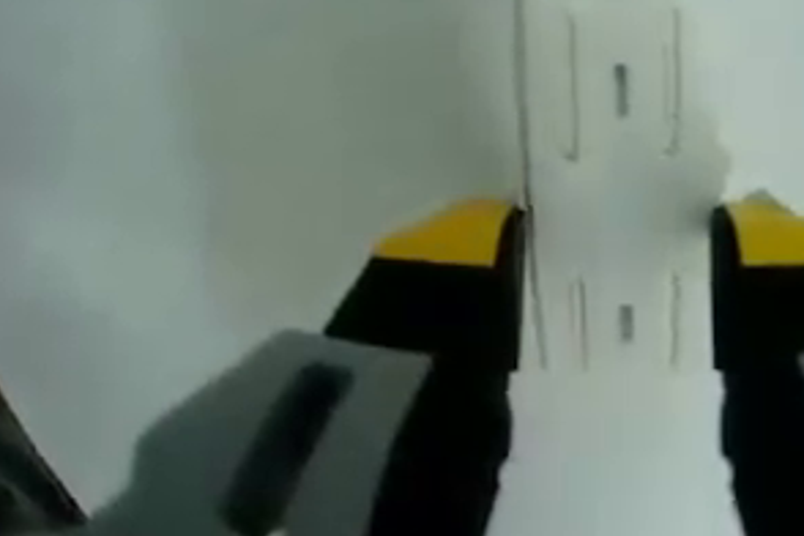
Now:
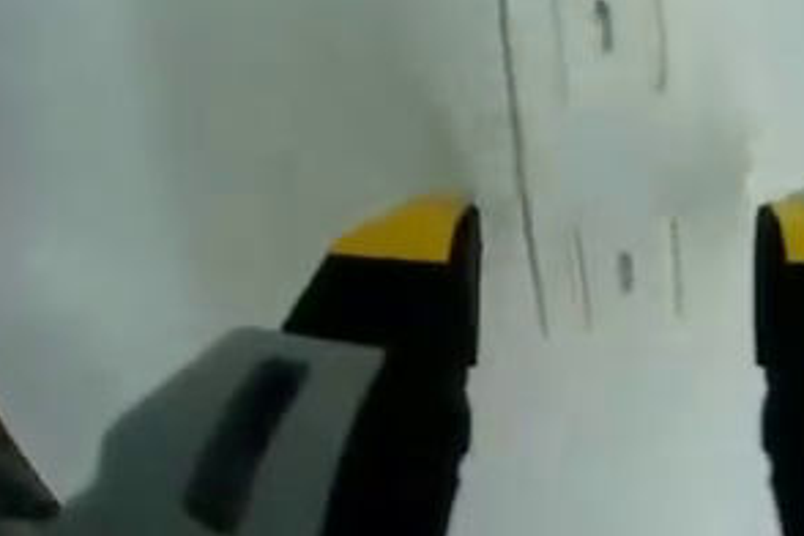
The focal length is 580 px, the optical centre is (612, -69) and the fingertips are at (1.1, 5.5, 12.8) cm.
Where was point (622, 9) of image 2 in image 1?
[640, 75]
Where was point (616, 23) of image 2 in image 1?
[633, 88]
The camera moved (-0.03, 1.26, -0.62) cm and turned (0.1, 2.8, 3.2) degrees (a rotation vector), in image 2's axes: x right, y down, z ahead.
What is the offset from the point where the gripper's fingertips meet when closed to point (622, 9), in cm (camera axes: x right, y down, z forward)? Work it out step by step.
In image 1: (640, 75)
Lens distortion: small
Corrected for the turn = (640, 75) rotated by (-0.1, -2.8, -3.2) degrees = (620, 75)
Shift in y = 75 - 9 = 66 px
Pixels from centre = 75 - (-69) = 144 px
Depth = (focal length * move down - pixels from centre * move ahead) / shift = (580 * 1.26 - 144 * (-0.62)) / 66 = (730.8 - (-89.28)) / 66 = 820.08 / 66 = 12.4 cm
Right of the camera = (x - centre x) * depth / focal length = (622 - 612) * 12.4 / 580 = 0.2 cm
Down from the camera = (y - centre y) * depth / focal length = (9 - (-69)) * 12.4 / 580 = 1.7 cm
Offset = (right, down, depth) - fingertips = (0.2, 1.7, 12.4) - (1.1, 5.5, 12.8) = (-0.9, -3.8, -0.4) cm
Is that point where the fingertips would close? no
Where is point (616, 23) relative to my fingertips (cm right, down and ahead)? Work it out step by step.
In image 1: (633, 88)
Lens distortion: small
Corrected for the turn = (633, 88) rotated by (-0.1, -2.8, -3.2) degrees = (613, 88)
Shift in y = 88 - 23 = 65 px
Pixels from centre = 88 - (-69) = 157 px
Depth = (focal length * move down - pixels from centre * move ahead) / shift = (580 * 1.26 - 157 * (-0.62)) / 65 = (730.8 - (-97.34)) / 65 = 828.14 / 65 = 12.7 cm
Right of the camera = (x - centre x) * depth / focal length = (616 - 612) * 12.7 / 580 = 0.1 cm
Down from the camera = (y - centre y) * depth / focal length = (23 - (-69)) * 12.7 / 580 = 2.0 cm
Offset = (right, down, depth) - fingertips = (0.1, 2.0, 12.7) - (1.1, 5.5, 12.8) = (-1.0, -3.5, -0.1) cm
Is that point where the fingertips would close? no
